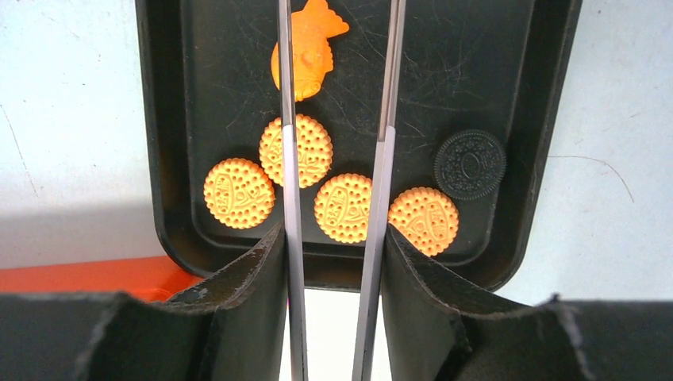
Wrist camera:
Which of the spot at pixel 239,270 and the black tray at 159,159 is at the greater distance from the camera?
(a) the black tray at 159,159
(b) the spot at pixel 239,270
(a)
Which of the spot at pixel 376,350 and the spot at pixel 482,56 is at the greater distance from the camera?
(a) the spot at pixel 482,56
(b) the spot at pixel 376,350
(b)
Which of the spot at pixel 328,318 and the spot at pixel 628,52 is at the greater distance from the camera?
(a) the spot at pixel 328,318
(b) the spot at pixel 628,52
(a)
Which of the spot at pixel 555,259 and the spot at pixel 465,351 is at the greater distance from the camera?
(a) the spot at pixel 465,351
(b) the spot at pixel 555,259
(b)
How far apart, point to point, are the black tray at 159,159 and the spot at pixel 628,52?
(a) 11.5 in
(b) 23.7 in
(a)
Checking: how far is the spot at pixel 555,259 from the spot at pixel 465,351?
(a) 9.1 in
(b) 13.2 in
(a)
